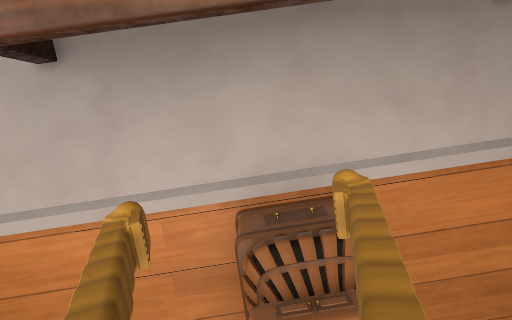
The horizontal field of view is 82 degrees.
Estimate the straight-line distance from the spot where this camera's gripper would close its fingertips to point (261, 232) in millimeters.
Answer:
901

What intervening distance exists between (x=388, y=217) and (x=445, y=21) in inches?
36.14

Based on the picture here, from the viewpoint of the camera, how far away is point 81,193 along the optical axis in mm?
1348

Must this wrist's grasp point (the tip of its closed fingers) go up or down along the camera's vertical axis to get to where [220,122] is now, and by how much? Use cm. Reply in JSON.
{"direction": "up", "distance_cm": 20.5}

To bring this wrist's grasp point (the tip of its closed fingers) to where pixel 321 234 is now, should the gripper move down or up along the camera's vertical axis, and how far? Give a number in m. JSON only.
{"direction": "down", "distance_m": 0.224}

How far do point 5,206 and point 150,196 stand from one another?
0.65m

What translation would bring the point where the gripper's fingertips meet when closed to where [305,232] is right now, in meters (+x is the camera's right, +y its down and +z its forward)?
(0.188, 0.220, 0.829)

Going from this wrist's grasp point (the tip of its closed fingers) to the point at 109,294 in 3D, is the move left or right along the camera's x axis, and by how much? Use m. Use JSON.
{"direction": "left", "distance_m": 0.046}

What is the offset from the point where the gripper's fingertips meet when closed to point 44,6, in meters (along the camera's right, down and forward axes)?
(-0.360, -0.308, 0.292)

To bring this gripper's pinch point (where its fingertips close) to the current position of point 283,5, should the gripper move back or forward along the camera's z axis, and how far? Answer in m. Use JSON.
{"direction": "forward", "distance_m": 0.346}

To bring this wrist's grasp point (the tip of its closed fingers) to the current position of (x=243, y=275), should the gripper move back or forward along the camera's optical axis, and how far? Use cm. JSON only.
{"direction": "forward", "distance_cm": 85.0}

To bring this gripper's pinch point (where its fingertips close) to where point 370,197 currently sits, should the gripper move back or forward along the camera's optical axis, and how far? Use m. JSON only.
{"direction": "back", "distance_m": 0.053}

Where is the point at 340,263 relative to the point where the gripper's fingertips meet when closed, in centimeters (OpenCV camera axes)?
(29.2, 30.5, 75.8)

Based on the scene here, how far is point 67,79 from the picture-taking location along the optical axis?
1260 mm

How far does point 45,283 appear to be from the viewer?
143.8 cm

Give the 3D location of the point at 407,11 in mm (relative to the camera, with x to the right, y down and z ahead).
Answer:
(651, -638, 1278)

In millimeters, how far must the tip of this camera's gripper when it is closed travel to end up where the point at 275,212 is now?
1024

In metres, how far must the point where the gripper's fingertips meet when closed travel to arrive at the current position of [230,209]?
1.21

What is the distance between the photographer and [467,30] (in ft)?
4.28

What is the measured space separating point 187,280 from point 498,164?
5.320 ft
